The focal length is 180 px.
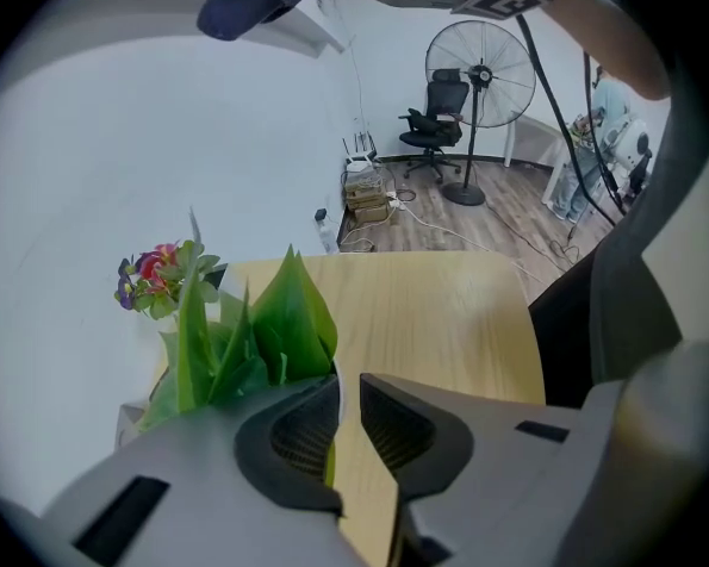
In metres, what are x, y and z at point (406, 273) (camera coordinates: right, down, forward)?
(0.074, -0.014, 0.248)

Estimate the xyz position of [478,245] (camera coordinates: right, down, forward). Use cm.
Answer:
(86.3, -26.5, 110.7)

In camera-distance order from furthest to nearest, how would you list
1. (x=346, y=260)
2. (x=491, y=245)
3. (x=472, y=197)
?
(x=472, y=197), (x=491, y=245), (x=346, y=260)

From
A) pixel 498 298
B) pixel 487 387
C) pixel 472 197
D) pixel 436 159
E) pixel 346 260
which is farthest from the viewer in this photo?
pixel 436 159

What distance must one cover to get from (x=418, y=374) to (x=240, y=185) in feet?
2.07

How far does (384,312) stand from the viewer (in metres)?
0.22

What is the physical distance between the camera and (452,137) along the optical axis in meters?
1.39

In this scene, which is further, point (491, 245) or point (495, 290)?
point (491, 245)

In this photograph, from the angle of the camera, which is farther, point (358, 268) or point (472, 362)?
point (358, 268)

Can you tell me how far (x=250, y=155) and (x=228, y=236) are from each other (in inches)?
11.87

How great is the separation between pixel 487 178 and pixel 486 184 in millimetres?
173

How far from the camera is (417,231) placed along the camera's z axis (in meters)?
1.29

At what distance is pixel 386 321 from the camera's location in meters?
0.22

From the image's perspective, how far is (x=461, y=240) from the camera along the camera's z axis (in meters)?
1.16

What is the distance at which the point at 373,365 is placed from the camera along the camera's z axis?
192 mm

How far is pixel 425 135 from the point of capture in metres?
1.45

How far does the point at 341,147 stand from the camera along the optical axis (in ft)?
4.52

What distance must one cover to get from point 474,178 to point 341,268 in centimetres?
219.1

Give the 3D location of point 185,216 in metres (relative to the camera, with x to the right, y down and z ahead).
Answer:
(-0.375, -0.154, 0.293)

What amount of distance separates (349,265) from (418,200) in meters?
1.55

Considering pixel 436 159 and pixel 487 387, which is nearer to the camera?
pixel 487 387

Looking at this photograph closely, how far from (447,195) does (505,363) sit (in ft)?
5.60

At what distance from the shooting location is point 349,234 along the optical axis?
4.673 feet
